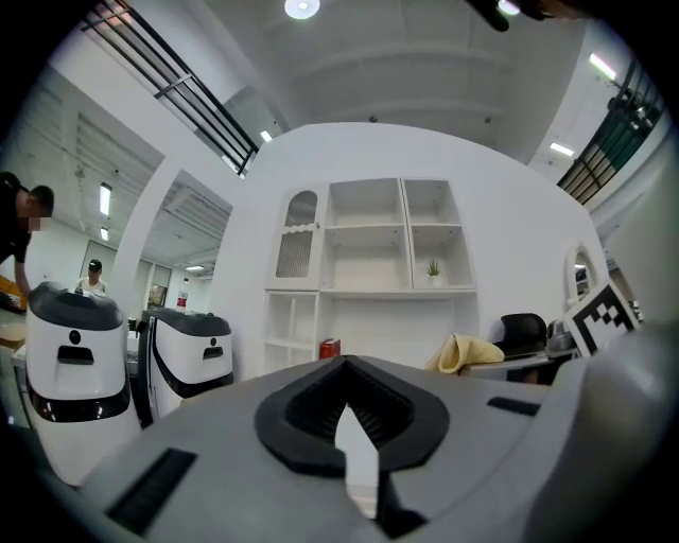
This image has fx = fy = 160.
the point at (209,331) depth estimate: 31.6 inches
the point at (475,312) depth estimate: 26.0 inches
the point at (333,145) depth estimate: 55.4 inches
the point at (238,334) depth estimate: 43.9 inches
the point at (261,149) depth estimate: 76.2 inches
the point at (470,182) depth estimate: 36.3 inches
